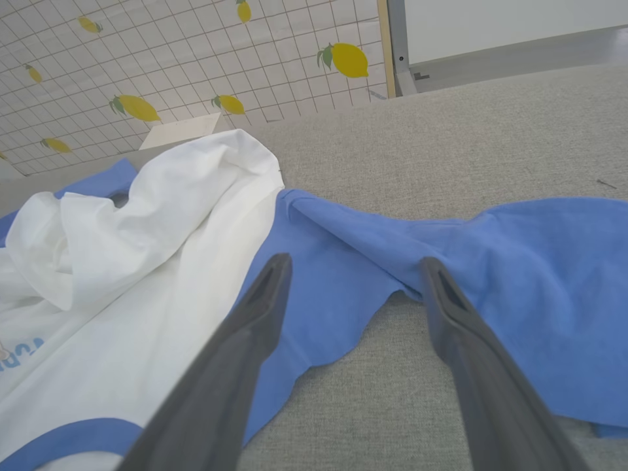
The surface at (154, 203) and the surface at (265, 216): distance?
[A] 7.5 centimetres
[B] 14.2 centimetres
[C] 3.9 centimetres
[D] 27.0 centimetres
Answer: A
The surface at (6, 16) and the surface at (484, 337): distance?
[A] 184.5 centimetres
[B] 112.5 centimetres
Answer: B
The surface at (528, 352) and the surface at (114, 311): distance?
[A] 5.5 centimetres
[B] 15.1 centimetres
[C] 24.9 centimetres
[D] 9.1 centimetres
Answer: C
What's the depth of the surface at (265, 216) in this frame?
[A] 24.5 centimetres
[B] 49.4 centimetres
Answer: A
Depth reading at the surface at (114, 311)?
[A] 23.0 centimetres
[B] 38.5 centimetres
Answer: A
What is the range offset of the surface at (154, 203) behind the surface at (528, 352)?
[A] 9.5 centimetres
[B] 4.4 centimetres
Answer: A
checking depth order, the surface at (524, 330) or the surface at (484, 337) nearer the camera?
[A] the surface at (484, 337)
[B] the surface at (524, 330)
Answer: A
How far does the surface at (6, 16) lie from the point of view of this shot?
[A] 324.8 centimetres
[B] 74.4 centimetres
[C] 155.4 centimetres
Answer: B
